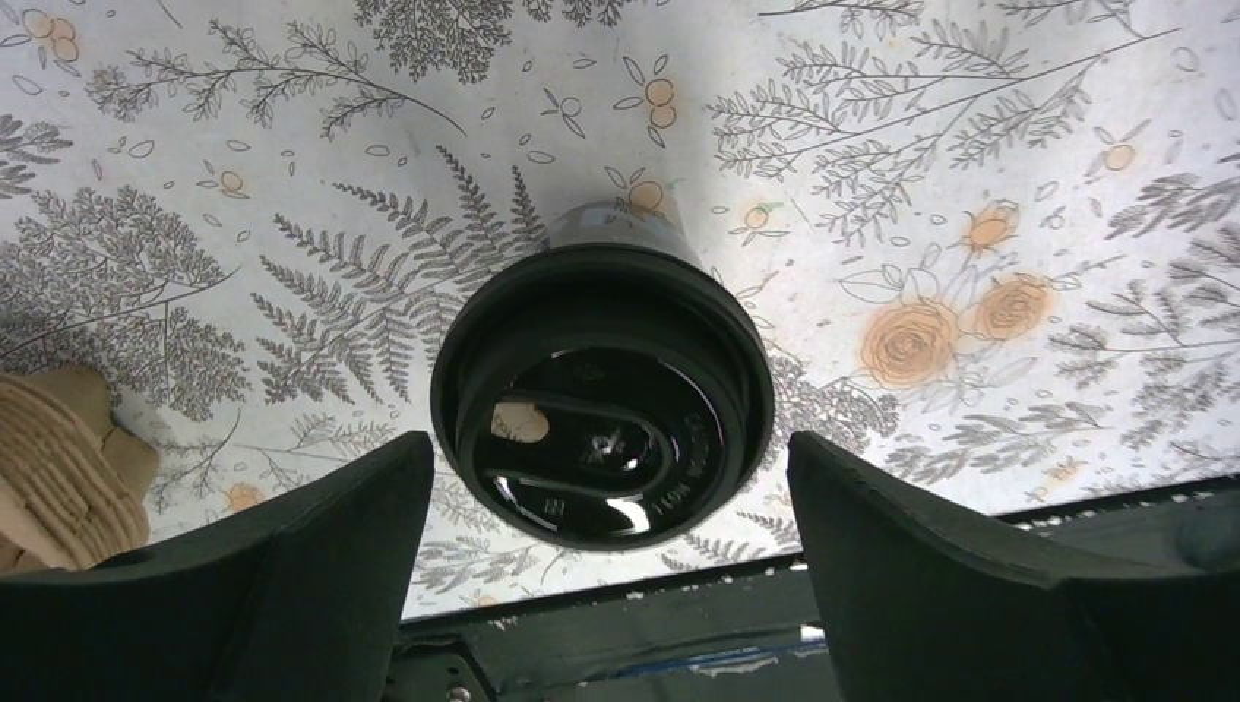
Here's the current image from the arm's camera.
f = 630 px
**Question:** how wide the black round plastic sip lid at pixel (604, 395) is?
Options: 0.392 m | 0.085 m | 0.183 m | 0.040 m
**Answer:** 0.085 m

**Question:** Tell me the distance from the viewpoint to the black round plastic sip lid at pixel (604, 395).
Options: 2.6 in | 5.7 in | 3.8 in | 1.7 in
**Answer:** 5.7 in

